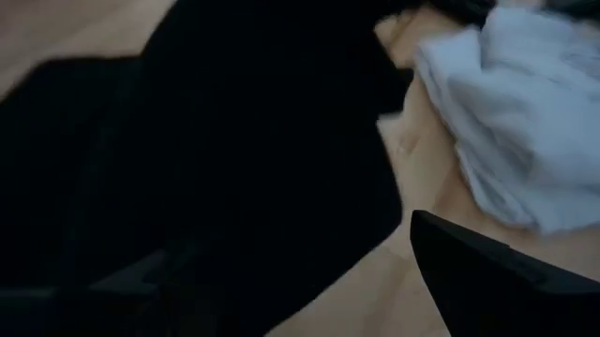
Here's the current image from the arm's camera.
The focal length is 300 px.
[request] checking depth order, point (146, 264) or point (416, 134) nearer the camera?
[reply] point (146, 264)
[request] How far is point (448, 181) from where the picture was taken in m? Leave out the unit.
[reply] 0.306
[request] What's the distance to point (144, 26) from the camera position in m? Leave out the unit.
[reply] 0.323
